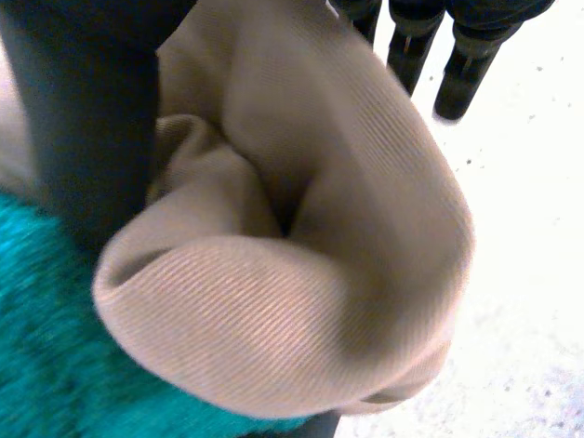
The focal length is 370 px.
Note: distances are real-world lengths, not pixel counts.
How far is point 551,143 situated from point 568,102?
6.4cm

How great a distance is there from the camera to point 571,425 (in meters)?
0.465

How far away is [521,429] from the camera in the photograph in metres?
0.470

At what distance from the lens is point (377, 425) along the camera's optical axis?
48.5 cm

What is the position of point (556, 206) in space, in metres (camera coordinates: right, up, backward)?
(0.359, 0.016, -0.496)

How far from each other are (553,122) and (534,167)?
0.071m

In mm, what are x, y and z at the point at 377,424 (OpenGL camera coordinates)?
(113, -273, -485)

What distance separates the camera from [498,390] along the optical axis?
1.564 ft

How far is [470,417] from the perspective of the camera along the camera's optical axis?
47.6 cm

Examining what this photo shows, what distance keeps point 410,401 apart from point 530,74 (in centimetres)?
48.3

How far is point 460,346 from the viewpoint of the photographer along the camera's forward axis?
0.487 metres

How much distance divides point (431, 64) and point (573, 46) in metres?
0.197

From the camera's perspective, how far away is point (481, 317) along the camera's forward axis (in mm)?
488

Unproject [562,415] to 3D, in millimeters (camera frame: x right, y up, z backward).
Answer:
(343, -250, -467)

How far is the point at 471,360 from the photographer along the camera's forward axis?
0.483 metres

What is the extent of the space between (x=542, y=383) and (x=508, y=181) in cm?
26.7

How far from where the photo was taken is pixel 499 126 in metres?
0.514
